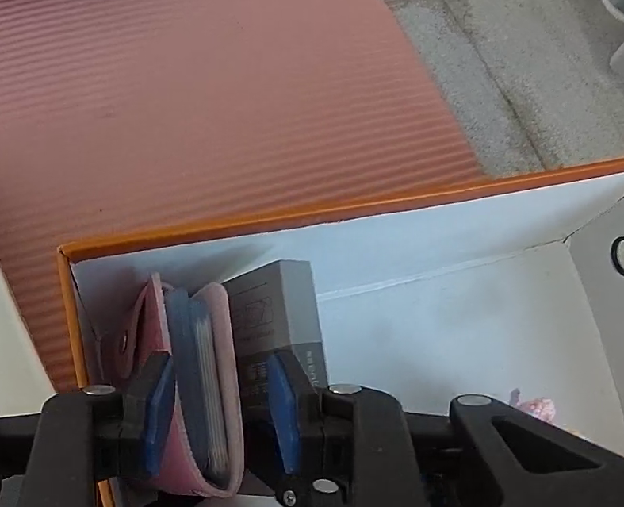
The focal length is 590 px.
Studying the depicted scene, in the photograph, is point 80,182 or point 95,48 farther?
point 95,48

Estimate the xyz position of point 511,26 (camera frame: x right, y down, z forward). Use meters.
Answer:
(0.175, -0.189, 0.460)

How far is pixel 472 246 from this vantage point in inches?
11.93

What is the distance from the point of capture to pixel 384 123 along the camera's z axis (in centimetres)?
37.3

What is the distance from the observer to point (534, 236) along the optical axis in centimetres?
32.7

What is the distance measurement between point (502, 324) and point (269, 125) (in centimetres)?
18.2

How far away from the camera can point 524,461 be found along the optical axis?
89 millimetres

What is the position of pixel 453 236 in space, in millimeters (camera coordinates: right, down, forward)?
(67, -8, 274)

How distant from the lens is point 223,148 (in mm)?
334

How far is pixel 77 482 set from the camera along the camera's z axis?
0.231 ft

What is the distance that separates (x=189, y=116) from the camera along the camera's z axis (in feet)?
1.105

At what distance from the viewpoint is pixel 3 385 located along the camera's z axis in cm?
22.8

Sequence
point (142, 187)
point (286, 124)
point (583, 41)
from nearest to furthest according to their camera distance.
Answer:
point (142, 187) < point (286, 124) < point (583, 41)

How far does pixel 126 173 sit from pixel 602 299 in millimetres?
298

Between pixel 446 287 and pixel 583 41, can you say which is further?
pixel 583 41

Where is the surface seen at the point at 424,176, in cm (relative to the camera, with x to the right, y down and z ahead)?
(7.1, -4.7, 36.5)

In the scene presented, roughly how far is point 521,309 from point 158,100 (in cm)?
25.1

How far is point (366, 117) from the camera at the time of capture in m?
0.370

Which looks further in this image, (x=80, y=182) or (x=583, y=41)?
(x=583, y=41)

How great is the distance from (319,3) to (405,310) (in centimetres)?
22.7

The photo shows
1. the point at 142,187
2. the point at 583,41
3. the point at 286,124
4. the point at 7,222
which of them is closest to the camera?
the point at 7,222

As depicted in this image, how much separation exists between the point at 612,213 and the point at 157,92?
284 millimetres

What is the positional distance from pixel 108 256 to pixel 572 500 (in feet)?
0.496
